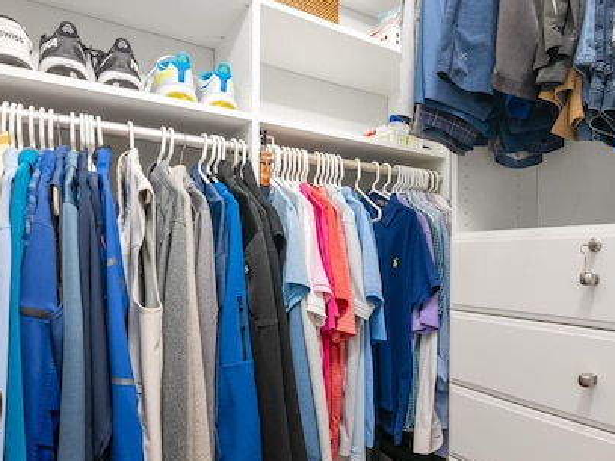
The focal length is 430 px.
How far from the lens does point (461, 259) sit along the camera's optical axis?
3.61 ft

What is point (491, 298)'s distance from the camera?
39.5 inches

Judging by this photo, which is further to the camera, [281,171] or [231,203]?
[281,171]

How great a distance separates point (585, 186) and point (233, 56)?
1.16 metres

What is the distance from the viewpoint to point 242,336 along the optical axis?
3.18ft

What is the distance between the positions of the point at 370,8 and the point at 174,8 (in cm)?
83

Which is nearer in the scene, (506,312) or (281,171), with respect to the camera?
(506,312)

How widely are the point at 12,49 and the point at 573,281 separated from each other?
1322 mm

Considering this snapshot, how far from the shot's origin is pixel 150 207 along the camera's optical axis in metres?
0.99

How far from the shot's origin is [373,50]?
4.87 feet

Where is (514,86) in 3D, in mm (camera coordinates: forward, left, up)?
(827, -422, 291)

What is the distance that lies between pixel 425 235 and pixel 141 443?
83cm

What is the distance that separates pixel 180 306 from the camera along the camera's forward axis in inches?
37.0

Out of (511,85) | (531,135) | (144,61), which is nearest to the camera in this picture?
(511,85)

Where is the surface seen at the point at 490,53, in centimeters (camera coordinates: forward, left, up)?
(89, -40, 38)

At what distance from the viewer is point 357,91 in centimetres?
183

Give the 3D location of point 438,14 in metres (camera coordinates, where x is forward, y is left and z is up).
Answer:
(0.97, -0.31, 0.49)

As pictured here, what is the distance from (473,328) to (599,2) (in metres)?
0.76

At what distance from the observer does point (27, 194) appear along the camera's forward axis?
0.90 meters

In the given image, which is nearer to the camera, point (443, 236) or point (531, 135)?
point (531, 135)

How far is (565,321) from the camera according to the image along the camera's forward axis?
833 mm

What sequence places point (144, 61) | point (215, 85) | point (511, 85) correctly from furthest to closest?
point (144, 61)
point (215, 85)
point (511, 85)

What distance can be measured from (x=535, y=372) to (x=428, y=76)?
0.72 metres
